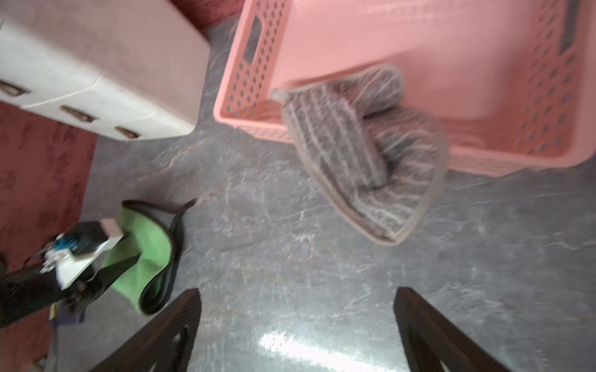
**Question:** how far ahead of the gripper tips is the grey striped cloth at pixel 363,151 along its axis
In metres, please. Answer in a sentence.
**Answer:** The gripper's remaining advance to be level with the grey striped cloth at pixel 363,151 is 0.110 metres.

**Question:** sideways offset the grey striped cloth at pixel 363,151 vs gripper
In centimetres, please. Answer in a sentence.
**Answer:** The lateral move that lines the hand up with the grey striped cloth at pixel 363,151 is 5.8 centimetres to the right.

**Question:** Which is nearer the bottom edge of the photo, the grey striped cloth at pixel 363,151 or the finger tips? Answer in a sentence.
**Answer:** The finger tips are closer to the bottom edge than the grey striped cloth at pixel 363,151.

